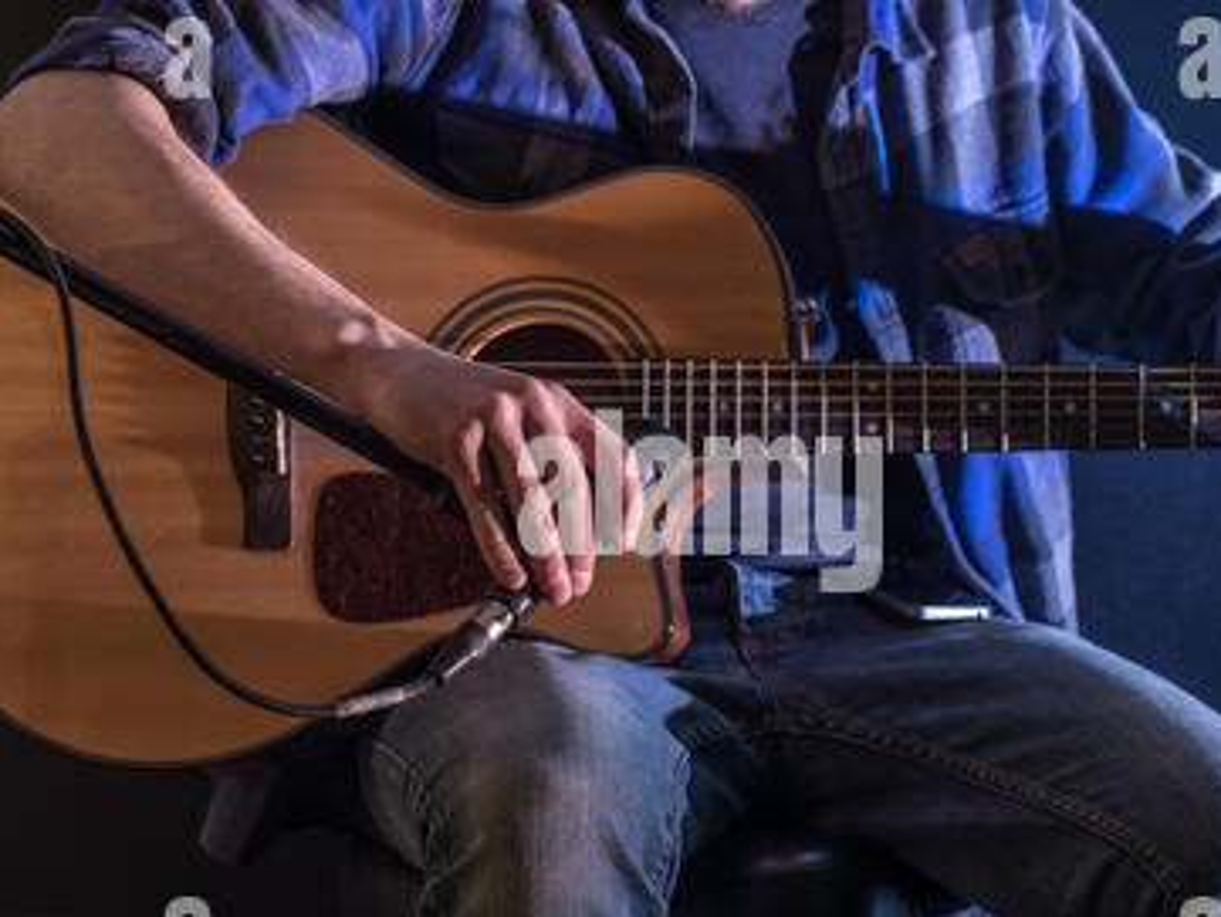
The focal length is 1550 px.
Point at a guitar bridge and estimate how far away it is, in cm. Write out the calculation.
Pixel: (262, 468)
Opposite edges: (241, 387), (275, 549)
Size in the image = sqrt((275 - 241)^2 + (549 - 387)^2) = 166 px
Actual size: about 10.6 cm
Depth = focal length * actual size / size in the image = 1550 * 10.6 / 166 = 99.0 cm
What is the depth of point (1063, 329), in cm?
121.8
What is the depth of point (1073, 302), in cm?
120.2
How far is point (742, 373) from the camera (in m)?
0.999
